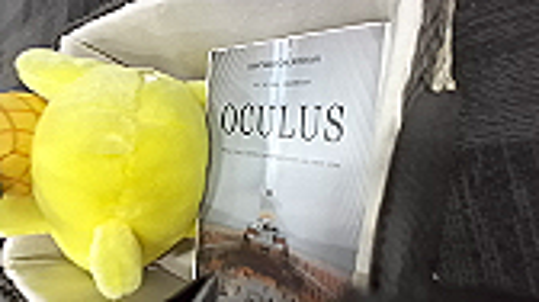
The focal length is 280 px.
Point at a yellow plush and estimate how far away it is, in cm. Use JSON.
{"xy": [136, 226], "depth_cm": 25.0}
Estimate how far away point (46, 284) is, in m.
0.265
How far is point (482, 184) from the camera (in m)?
0.230
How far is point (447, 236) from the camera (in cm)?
23.7
